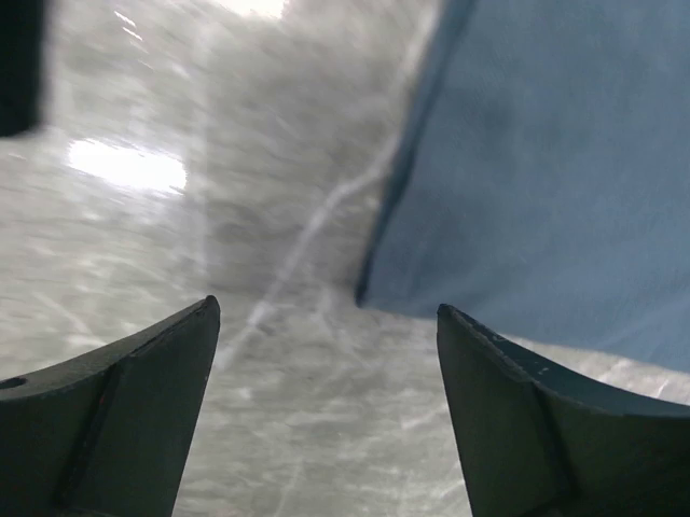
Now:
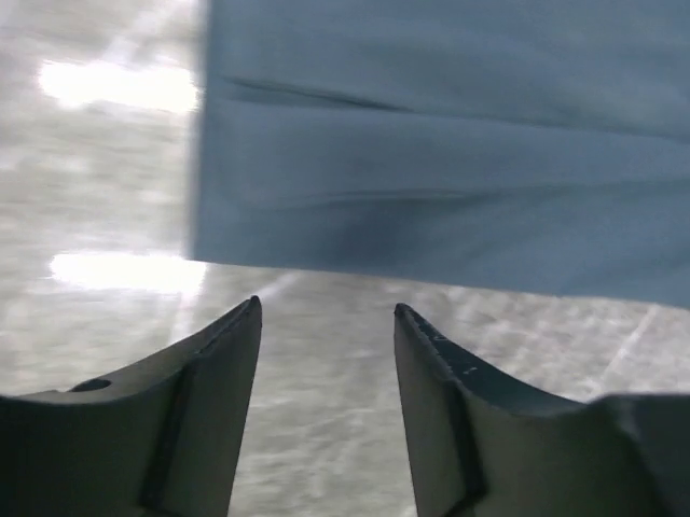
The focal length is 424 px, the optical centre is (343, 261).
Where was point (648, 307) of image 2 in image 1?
out of view
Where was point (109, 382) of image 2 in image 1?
on the gripper
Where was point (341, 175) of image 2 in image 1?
out of view
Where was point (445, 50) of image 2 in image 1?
out of view
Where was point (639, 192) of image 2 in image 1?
out of view
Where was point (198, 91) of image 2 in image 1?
out of view
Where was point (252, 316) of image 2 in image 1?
on the gripper
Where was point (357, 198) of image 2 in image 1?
out of view
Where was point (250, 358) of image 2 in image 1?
on the gripper
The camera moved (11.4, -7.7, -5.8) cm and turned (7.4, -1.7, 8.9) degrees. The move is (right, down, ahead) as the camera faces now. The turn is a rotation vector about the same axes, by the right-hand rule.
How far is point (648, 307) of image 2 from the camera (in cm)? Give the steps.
In image 1: out of view, so can't triangulate
Depth by eye ≈ 29.0 cm
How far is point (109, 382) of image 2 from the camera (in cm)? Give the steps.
In image 1: it moves with the camera, so can't triangulate
Depth by eye ≈ 7.6 cm
